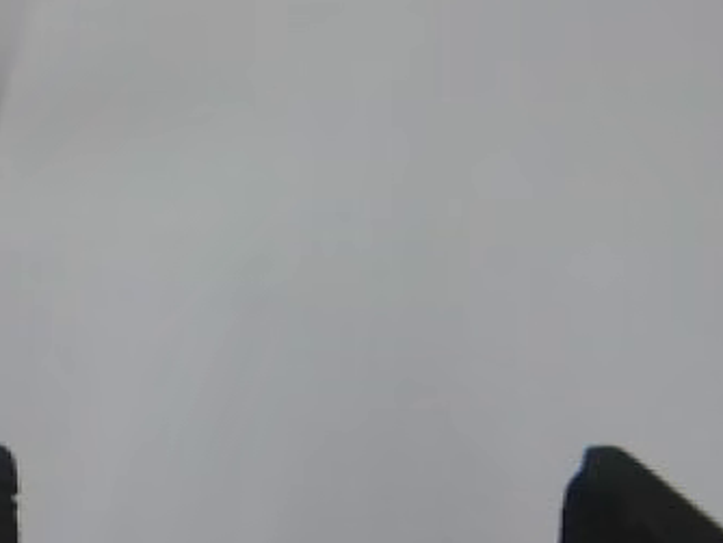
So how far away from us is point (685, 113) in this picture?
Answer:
0.474 m
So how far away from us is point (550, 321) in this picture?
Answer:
0.403 m
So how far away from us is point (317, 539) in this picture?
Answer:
0.346 m
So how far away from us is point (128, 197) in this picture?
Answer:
0.431 m
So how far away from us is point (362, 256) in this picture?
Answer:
0.418 m
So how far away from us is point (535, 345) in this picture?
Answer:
0.397 m
